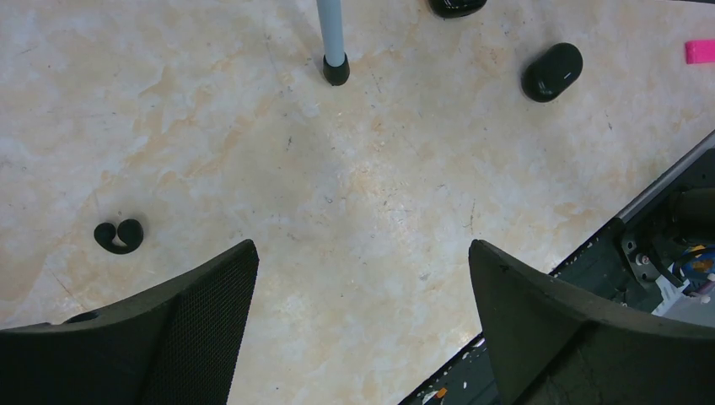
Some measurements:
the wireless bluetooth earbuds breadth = 0.019 m.
